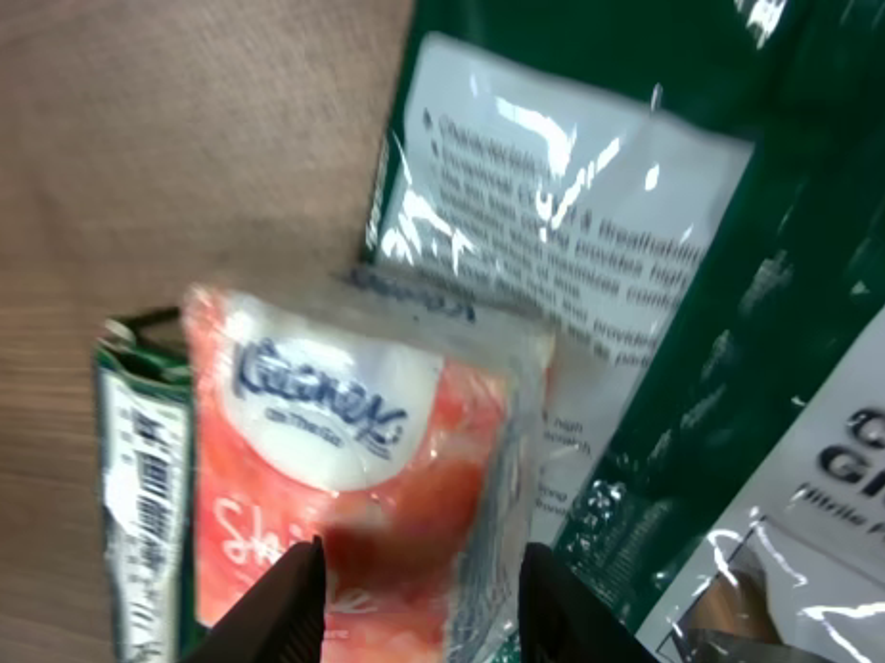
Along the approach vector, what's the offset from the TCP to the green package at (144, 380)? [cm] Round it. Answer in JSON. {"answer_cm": 3}
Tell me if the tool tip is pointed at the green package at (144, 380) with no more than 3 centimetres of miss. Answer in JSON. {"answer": false}
